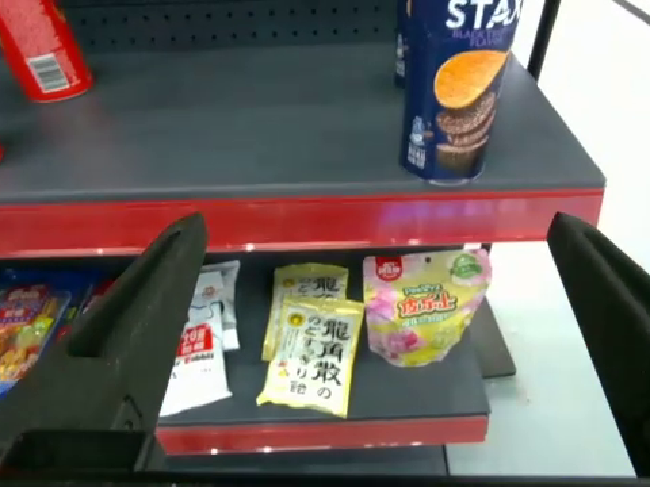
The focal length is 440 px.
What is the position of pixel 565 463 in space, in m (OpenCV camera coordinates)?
(0.601, 0.551, 1.078)

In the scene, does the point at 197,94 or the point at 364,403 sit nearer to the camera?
the point at 197,94

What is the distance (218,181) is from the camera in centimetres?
33.6

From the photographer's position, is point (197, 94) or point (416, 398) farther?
point (416, 398)

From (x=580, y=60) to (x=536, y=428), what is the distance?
242.3 cm

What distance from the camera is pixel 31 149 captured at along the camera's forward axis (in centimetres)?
38.9

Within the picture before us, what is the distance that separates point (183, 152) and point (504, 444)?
1.114 metres

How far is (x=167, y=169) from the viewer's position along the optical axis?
1.162ft

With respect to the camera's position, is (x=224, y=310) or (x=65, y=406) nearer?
(x=65, y=406)

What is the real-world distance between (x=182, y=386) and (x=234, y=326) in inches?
4.62

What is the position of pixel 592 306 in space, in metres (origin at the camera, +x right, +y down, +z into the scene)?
(0.064, 0.015, 0.103)

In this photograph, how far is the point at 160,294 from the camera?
99mm

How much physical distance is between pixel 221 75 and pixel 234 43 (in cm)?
7.8

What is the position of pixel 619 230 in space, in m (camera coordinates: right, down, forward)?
(1.179, -0.051, 1.718)

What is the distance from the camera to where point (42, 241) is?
34.4 cm

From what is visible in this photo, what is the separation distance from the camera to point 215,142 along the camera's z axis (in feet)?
1.254

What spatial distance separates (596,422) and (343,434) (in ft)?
2.883

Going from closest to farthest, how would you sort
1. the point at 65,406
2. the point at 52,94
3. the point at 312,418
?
the point at 65,406 → the point at 52,94 → the point at 312,418

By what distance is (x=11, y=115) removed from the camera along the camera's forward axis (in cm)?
44.0

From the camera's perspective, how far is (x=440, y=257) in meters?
0.575

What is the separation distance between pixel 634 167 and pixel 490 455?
1.605 meters

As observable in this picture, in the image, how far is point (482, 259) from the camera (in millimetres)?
578

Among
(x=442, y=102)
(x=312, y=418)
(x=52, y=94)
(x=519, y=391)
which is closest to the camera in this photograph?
(x=442, y=102)
